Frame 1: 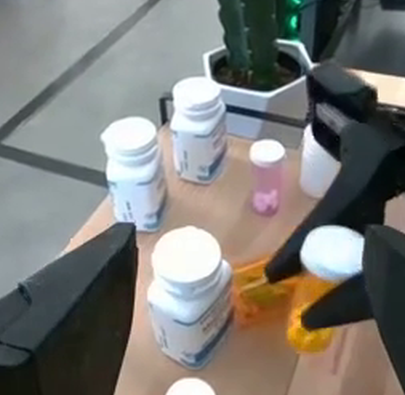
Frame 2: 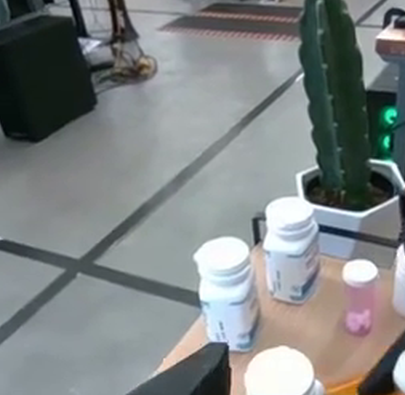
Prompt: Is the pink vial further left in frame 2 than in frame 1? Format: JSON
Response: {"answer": "no"}

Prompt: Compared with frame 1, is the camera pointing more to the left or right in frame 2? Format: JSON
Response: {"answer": "left"}

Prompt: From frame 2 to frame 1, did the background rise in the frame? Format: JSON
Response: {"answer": "yes"}

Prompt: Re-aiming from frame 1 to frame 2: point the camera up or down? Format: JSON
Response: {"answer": "up"}

